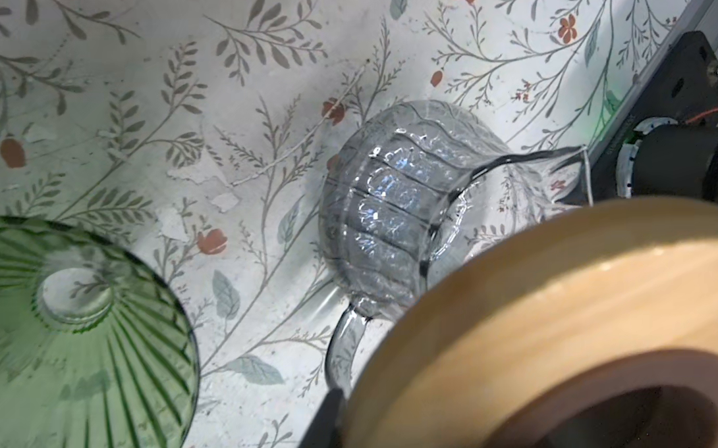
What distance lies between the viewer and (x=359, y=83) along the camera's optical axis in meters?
0.223

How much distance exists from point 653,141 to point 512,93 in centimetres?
10.3

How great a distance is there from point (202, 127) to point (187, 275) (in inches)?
2.53

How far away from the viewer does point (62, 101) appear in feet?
0.627

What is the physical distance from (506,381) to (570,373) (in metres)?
0.010

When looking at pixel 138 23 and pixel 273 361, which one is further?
pixel 273 361

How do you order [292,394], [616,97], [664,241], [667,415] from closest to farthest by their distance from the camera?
[664,241]
[667,415]
[292,394]
[616,97]

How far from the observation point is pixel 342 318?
0.747 ft

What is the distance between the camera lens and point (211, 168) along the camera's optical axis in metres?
0.213

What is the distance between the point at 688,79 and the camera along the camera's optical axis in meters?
0.281

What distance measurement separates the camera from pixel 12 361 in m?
0.186

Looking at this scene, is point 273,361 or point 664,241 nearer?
point 664,241

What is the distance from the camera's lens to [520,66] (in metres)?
0.248

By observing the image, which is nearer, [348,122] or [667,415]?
[667,415]

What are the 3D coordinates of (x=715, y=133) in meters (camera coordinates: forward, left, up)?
(0.231, -0.210, 0.049)

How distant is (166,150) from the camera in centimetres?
20.6

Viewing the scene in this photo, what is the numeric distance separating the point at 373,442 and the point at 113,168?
0.177 meters

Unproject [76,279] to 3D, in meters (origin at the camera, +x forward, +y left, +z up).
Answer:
(0.209, 0.116, -0.020)

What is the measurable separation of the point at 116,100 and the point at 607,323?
20.1 centimetres

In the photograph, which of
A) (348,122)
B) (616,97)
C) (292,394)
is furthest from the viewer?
(616,97)

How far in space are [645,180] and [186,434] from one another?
0.280 meters

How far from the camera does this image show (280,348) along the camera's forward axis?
245 millimetres

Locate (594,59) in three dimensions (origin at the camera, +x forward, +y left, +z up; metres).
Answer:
(0.263, -0.155, 0.101)
